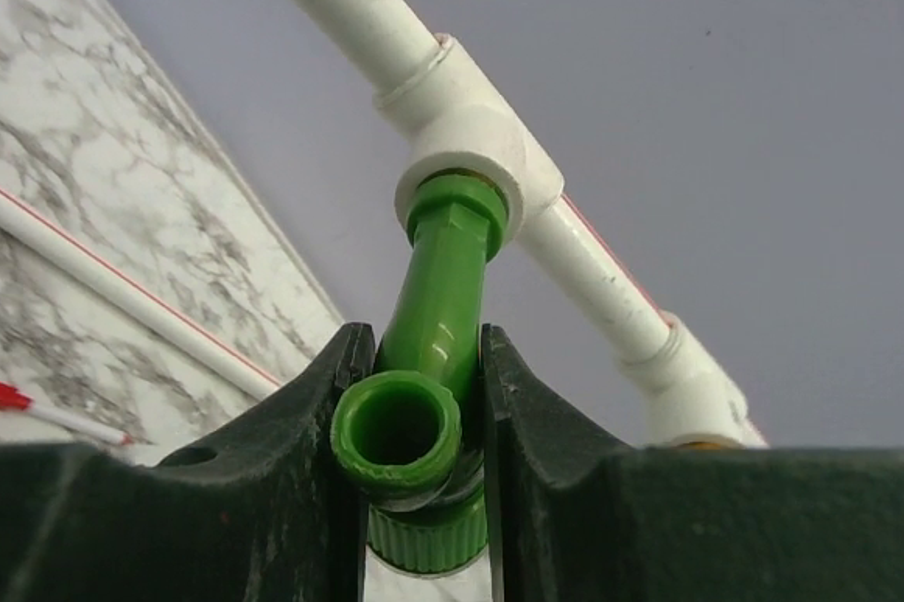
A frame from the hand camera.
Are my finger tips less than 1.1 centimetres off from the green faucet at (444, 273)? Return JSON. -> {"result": false}
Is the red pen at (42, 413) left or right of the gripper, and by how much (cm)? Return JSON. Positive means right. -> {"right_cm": -27.1}
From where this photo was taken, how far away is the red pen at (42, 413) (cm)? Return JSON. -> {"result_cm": 40.9}
